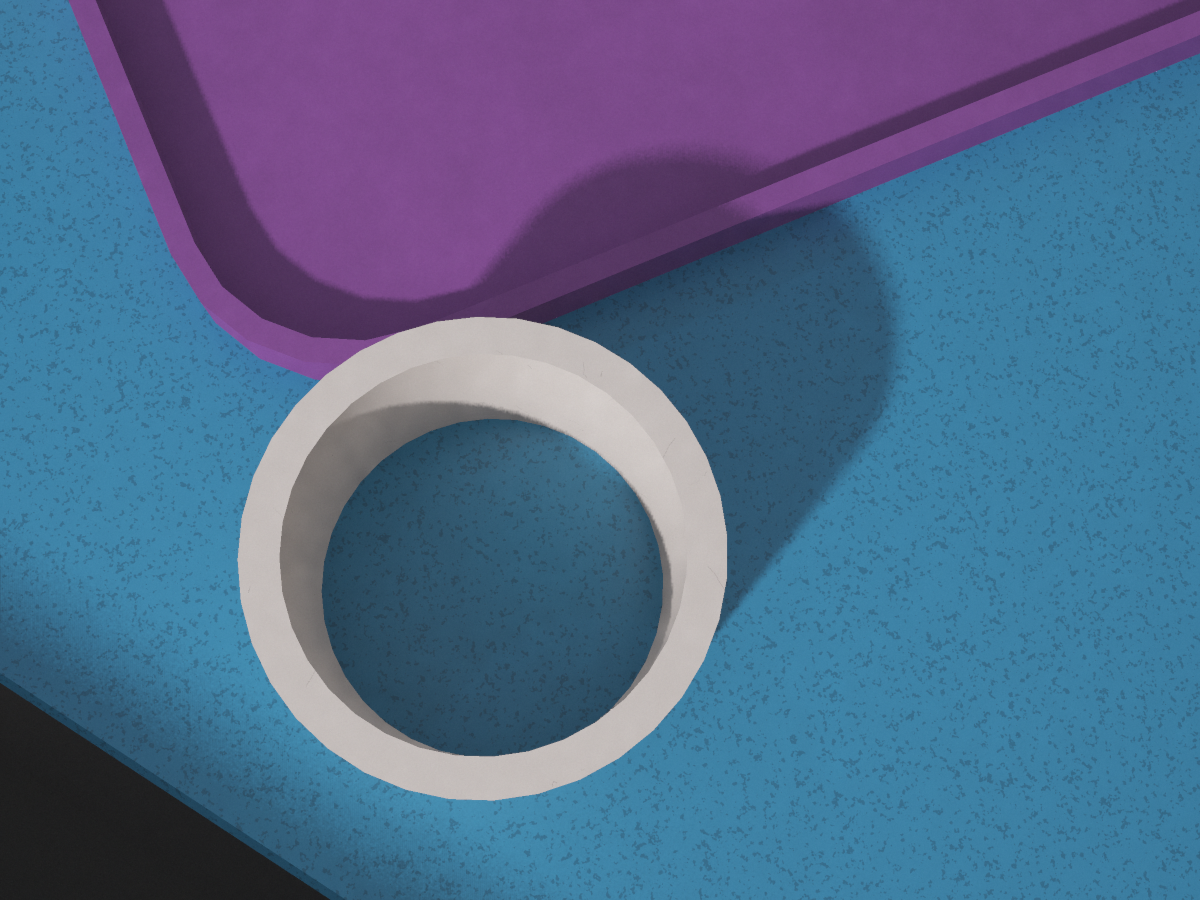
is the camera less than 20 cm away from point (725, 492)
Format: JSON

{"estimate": false}

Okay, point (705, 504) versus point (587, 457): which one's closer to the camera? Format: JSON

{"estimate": "point (705, 504)"}

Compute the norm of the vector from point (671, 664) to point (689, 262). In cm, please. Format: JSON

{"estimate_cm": 11.0}

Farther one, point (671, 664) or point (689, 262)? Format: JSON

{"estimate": "point (689, 262)"}

